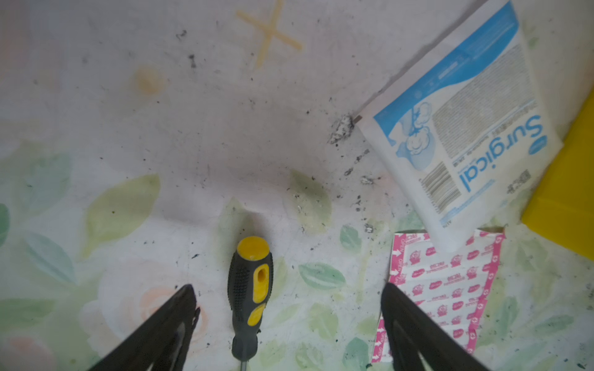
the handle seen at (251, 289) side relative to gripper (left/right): left
